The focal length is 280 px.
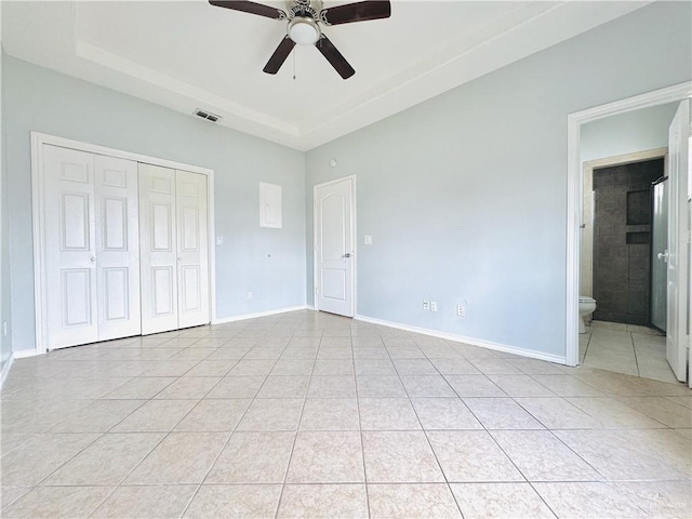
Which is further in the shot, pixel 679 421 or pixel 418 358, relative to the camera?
pixel 418 358

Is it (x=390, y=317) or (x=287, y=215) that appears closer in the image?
(x=390, y=317)

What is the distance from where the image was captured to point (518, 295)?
268 cm

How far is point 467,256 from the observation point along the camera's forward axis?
302 cm

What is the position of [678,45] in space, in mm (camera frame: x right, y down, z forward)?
(2311, -1484, 1950)

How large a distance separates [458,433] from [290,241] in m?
3.91

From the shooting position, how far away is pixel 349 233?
430 cm

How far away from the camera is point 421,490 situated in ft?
3.75

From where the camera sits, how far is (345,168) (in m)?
4.35

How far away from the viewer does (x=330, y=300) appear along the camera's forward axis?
464 centimetres

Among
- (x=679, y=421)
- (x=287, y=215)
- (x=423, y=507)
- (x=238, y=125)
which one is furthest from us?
(x=287, y=215)

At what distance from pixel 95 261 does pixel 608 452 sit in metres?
4.41

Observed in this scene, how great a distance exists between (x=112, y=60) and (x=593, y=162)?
5.82 metres

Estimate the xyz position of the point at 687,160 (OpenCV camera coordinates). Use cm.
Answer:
(246, -71, 203)

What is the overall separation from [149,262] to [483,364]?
3.83m

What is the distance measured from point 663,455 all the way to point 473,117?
2933 mm

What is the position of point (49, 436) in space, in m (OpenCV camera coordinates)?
(-1.58, 0.94, 1.50)

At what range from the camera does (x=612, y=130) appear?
3.68 m

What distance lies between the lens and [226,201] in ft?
13.4

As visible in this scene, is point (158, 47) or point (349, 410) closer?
point (349, 410)

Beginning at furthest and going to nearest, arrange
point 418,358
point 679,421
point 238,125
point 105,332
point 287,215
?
point 287,215 → point 238,125 → point 105,332 → point 418,358 → point 679,421

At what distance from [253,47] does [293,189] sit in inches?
92.1

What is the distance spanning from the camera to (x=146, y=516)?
3.37ft
